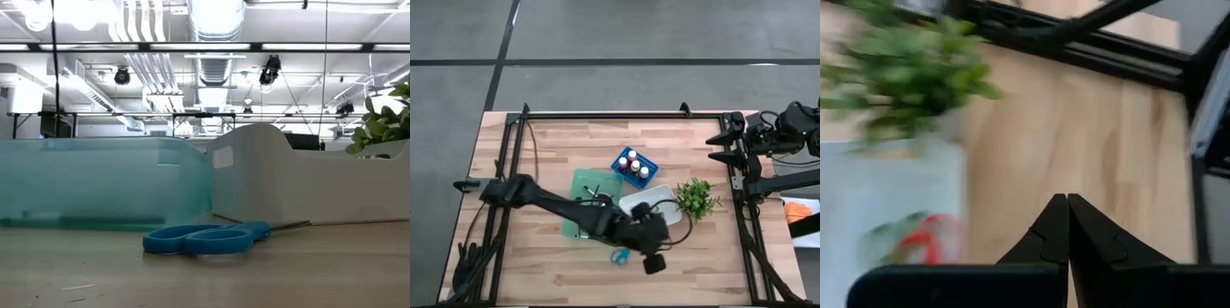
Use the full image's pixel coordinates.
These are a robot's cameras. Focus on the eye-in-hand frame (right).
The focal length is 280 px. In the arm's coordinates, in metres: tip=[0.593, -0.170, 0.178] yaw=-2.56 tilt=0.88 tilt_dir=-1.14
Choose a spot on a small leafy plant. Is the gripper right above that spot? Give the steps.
Small leafy plant: pixel (913, 77)
Going straight down, the gripper lands at: (1019, 270)
Offset right in the picture ≈ -0.099 m
Offset up in the picture ≈ 0.118 m
Picture right, in the arm's axes = (cos(yaw), sin(yaw)) = (cos(-2.56), sin(-2.56)) = (-0.836, -0.549)
Picture up, in the arm's axes = (-sin(yaw), cos(yaw)) = (0.549, -0.836)
Move = offset right × picture right + offset up × picture up = -0.099 × (-0.836, -0.549) + 0.118 × (0.549, -0.836) = (0.148, -0.044) m
New position = tip + move = (0.593, -0.170) + (0.148, -0.044) = (0.741, -0.214) m
Length of the move = √(0.148² + (-0.044)²) = 0.154 m
Lined up (within 0.02 m)? 0.154 ≥ 0.02, so no
